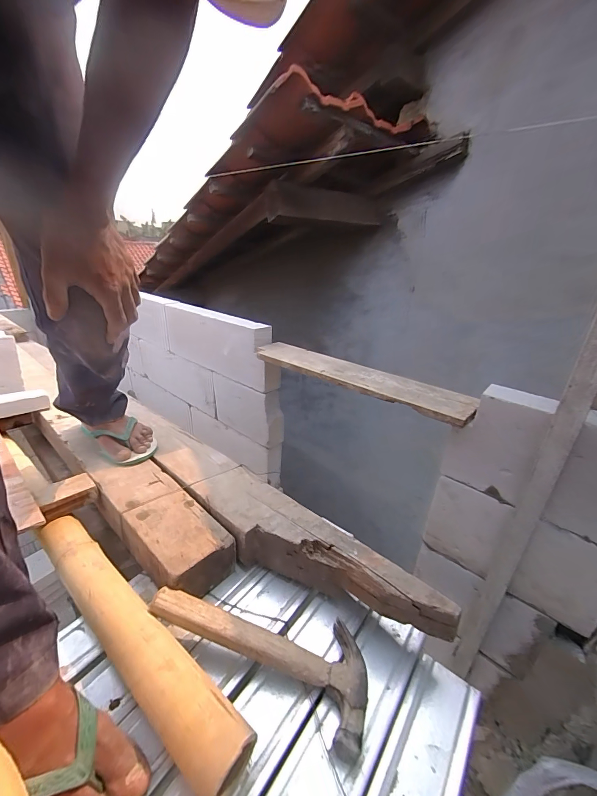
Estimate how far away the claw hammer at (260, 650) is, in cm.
44.4
